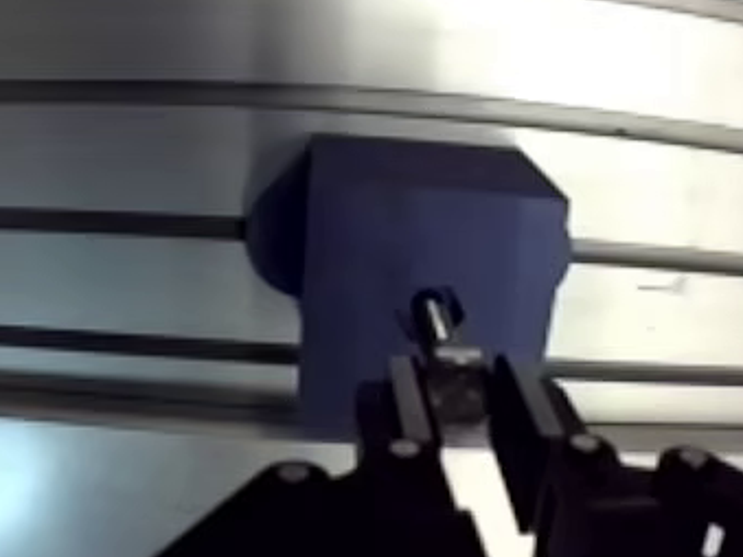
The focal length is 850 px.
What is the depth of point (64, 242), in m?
0.31
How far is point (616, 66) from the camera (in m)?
0.28
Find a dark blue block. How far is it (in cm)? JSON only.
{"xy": [435, 216], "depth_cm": 23.4}
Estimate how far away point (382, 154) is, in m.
0.27
